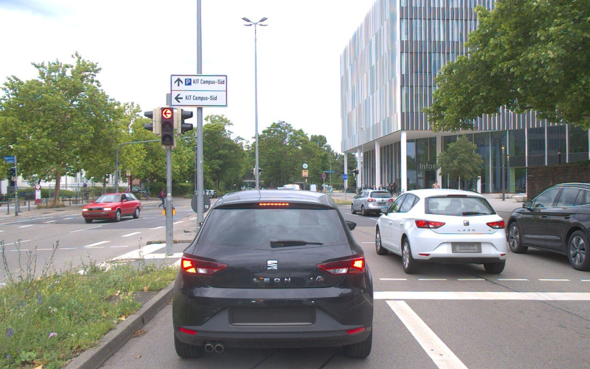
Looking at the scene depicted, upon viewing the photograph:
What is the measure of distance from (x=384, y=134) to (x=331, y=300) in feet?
232

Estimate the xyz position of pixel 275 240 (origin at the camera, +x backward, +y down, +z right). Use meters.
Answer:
(-4.14, 0.42, -0.15)

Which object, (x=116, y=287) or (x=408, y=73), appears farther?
(x=408, y=73)

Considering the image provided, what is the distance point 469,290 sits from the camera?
7.63 metres

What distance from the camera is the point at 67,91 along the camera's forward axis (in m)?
44.0

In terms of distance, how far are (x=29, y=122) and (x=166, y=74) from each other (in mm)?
31310

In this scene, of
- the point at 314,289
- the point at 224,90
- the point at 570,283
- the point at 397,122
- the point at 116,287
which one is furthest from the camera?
the point at 397,122

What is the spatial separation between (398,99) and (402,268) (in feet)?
192

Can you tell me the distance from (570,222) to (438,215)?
3.63 metres

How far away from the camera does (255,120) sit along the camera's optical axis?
42341 mm

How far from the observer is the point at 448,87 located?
22064mm

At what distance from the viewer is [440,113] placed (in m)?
25.2

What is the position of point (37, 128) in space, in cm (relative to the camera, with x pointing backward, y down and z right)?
(-4178, -421, -2043)

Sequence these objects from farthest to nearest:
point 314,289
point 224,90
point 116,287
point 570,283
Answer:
point 224,90 → point 570,283 → point 116,287 → point 314,289

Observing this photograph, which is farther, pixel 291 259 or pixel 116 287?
pixel 116 287

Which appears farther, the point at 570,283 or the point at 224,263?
the point at 570,283

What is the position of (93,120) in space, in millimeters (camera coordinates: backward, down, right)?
(-43273, -5010, -16600)

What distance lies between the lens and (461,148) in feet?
165

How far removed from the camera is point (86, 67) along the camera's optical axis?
1783 inches

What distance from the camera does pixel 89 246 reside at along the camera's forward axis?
15.1 meters

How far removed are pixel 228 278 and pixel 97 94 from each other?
43.5 metres

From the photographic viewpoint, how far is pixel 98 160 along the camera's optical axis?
56.2 meters

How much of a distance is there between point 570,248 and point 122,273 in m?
8.34
